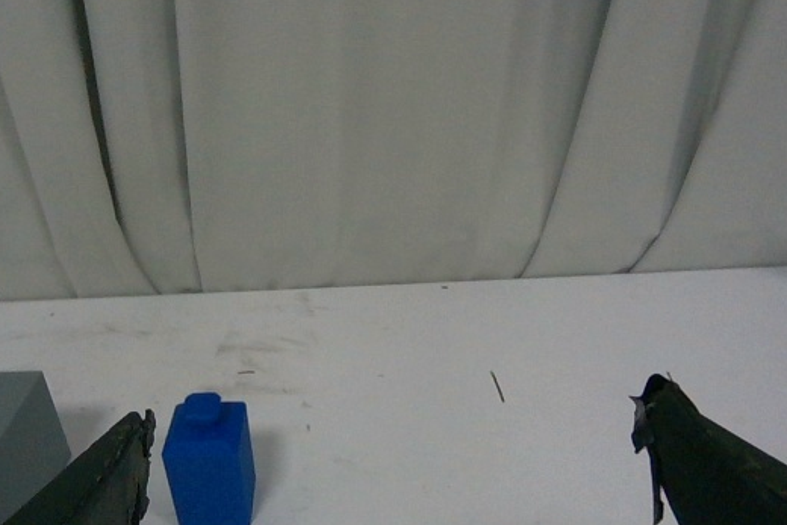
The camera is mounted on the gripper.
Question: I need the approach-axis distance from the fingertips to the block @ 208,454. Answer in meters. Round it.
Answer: ~0.17 meters

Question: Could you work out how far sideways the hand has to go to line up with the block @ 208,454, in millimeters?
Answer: left: 73 millimeters

